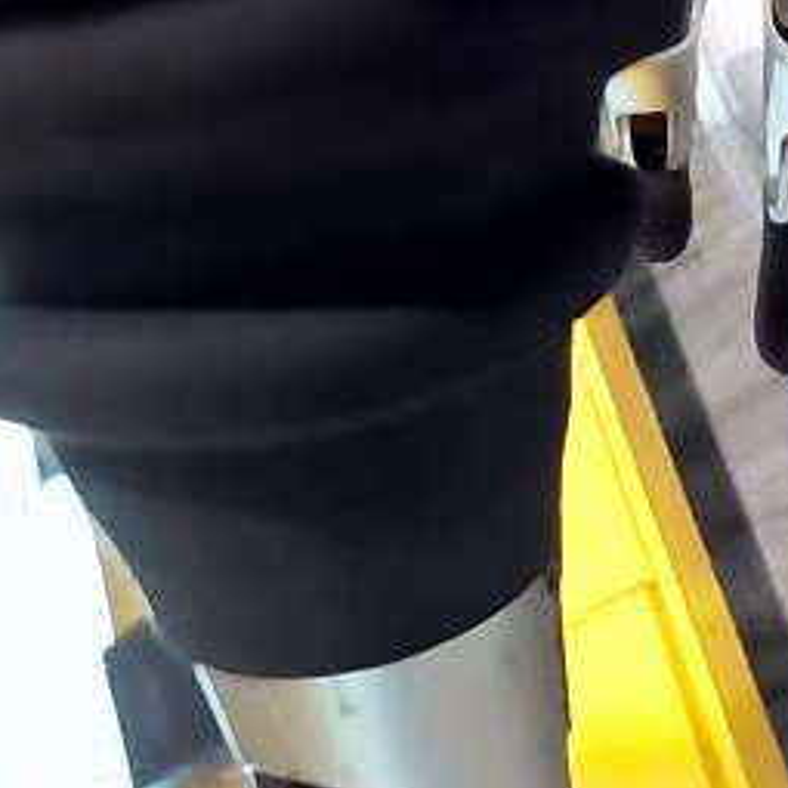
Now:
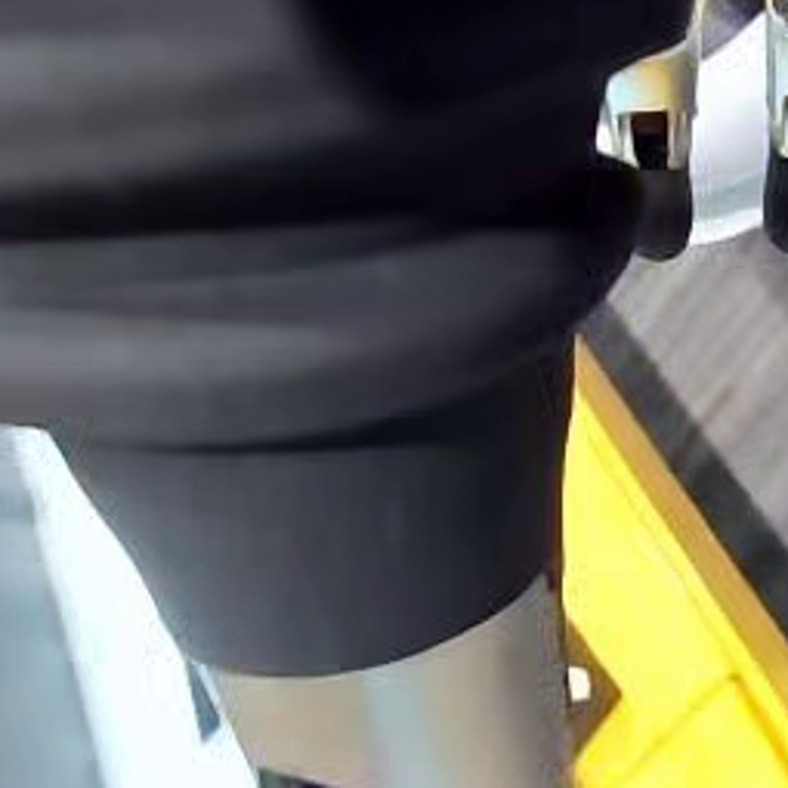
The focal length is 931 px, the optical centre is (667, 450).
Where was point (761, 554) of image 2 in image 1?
[691, 437]
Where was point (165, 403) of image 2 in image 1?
on the gripper
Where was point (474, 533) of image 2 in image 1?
on the gripper
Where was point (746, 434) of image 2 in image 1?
[704, 306]
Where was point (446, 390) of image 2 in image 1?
on the gripper
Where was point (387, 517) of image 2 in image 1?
on the gripper
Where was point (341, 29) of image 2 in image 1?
on the gripper
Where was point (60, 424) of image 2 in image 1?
on the gripper
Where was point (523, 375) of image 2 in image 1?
on the gripper
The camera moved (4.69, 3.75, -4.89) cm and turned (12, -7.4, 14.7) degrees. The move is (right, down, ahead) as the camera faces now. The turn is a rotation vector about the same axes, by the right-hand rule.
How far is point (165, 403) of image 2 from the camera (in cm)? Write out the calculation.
Match in image 1: it moves with the camera, so can't triangulate
Estimated depth ≈ 5.1 cm
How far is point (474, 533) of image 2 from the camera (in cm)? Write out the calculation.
Match in image 1: it moves with the camera, so can't triangulate
Estimated depth ≈ 6.3 cm
